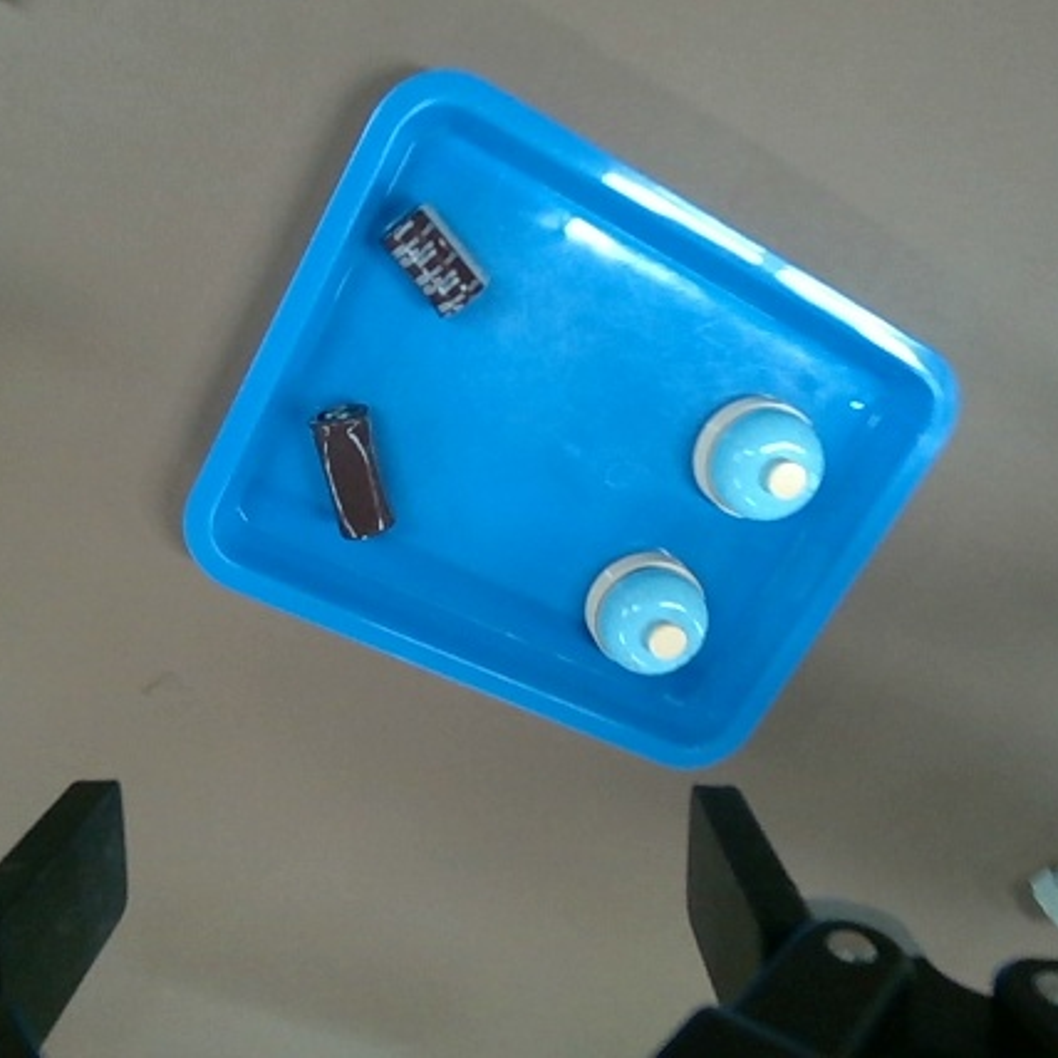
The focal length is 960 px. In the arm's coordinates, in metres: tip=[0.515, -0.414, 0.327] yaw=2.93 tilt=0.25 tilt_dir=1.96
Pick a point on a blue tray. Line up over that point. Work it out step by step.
Blue tray: at (410, 117)
Where the gripper would land: (349, 423)
Gap right in the image ~ 0.033 m
Gap up in the image ~ 0.134 m
Image right, in the arm's axes = (cos(yaw), sin(yaw)) = (cos(2.93), sin(2.93)) = (-0.978, 0.210)
Image up, in the arm's axes = (-sin(yaw), cos(yaw)) = (-0.210, -0.978)
Move = gap right * image right + gap up * image up = 0.033 * (-0.978, 0.210) + 0.134 * (-0.210, -0.978) = (-0.060, -0.124) m
New position = tip + move = (0.515, -0.414) + (-0.060, -0.124) = (0.455, -0.538) m
Distance to move = sqrt((-0.060)**2 + (-0.124)**2) = 0.138 m
Lined up before the move (within 0.02 m)? 0.138 >= 0.02, so no
